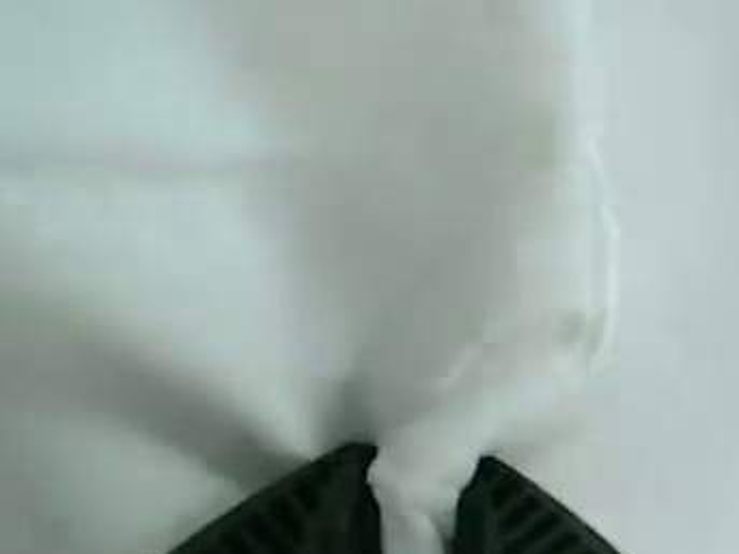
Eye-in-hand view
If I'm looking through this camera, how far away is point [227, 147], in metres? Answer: 0.124
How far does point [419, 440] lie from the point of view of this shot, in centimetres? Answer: 13.2
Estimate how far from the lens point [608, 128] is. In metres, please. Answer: 0.122
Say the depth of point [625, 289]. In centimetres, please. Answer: 12.7
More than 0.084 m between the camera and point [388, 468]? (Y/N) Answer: Y
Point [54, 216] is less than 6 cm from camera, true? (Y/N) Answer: N
